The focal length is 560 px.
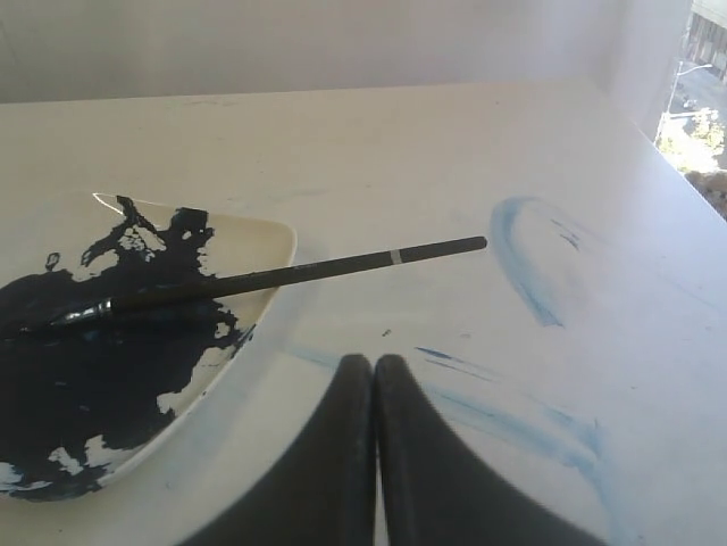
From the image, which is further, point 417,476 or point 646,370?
point 646,370

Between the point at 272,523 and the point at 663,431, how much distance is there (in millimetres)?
291

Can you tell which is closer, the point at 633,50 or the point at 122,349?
the point at 122,349

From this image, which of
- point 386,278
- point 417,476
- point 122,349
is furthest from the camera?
point 386,278

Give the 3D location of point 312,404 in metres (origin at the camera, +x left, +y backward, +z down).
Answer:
(0.028, -0.313, 0.087)

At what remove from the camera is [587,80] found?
0.72 m

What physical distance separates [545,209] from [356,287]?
0.18 meters

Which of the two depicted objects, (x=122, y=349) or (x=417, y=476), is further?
(x=122, y=349)

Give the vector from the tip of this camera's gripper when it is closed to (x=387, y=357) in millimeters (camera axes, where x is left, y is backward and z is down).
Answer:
(-14, -220, 33)

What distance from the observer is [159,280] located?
0.40 meters

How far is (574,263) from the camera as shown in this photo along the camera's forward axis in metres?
0.41

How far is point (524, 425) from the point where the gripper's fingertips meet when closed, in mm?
206

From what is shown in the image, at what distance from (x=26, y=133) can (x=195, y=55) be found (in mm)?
226

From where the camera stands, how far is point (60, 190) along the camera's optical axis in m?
0.52

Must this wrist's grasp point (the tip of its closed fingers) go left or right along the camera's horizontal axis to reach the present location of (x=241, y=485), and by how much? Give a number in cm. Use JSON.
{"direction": "left", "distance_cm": 6.1}

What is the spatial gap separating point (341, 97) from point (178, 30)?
0.742 feet

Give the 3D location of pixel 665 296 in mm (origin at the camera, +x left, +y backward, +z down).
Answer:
(-203, -379, 33)

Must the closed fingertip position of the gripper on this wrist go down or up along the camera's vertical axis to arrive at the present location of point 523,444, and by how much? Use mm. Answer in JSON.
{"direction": "down", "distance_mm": 67}

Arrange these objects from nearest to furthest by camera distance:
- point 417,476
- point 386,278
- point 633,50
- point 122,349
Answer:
point 417,476 → point 122,349 → point 386,278 → point 633,50

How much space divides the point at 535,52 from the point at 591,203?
32.1cm

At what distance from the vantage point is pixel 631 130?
595 millimetres

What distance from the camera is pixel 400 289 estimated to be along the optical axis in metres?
0.39

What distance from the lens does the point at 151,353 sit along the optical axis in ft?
1.13

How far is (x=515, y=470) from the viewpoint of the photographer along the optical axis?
27.8cm

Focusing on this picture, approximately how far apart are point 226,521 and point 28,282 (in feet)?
1.33

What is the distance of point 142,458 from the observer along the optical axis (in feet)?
0.92

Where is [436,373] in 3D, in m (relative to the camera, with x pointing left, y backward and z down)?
(-0.044, -0.329, 0.074)
